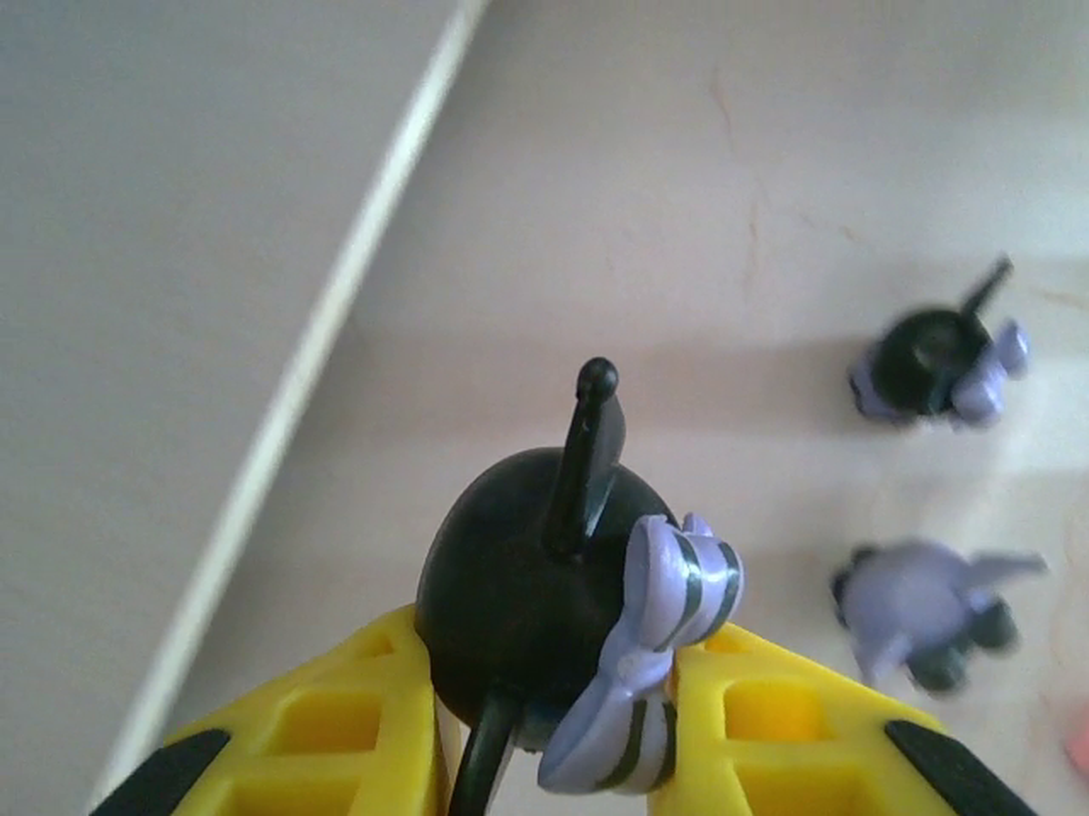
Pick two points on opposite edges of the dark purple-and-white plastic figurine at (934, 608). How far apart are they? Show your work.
Actual size ≈ 3.8 cm
Opposite edges: (923, 688), (943, 546)
Size in pixels = sqrt((943 - 923)^2 + (688 - 546)^2) = 143 px
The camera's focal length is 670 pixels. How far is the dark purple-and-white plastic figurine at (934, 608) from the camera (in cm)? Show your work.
Depth = focal length * actual size / size in pixels = 670 * 3.8 / 143 = 17.8 cm
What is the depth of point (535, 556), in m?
0.077
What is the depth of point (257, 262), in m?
0.191
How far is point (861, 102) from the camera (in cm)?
25.2
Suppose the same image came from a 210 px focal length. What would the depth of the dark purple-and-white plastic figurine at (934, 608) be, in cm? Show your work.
Depth = focal length * actual size / size in pixels = 210 * 3.8 / 143 = 5.6 cm
